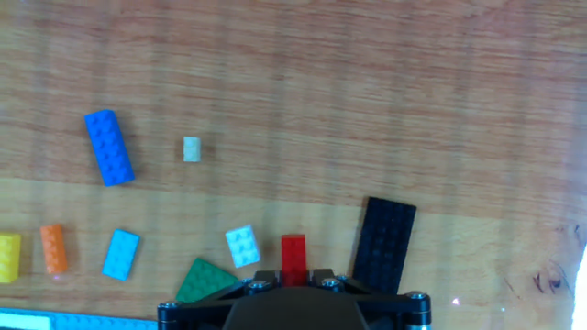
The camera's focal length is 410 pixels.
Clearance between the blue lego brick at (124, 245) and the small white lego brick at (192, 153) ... 0.062 m
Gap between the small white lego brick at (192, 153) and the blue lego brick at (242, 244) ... 0.050 m
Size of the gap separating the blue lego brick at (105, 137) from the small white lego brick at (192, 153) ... 0.035 m
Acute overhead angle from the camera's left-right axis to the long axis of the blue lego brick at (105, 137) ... 74°
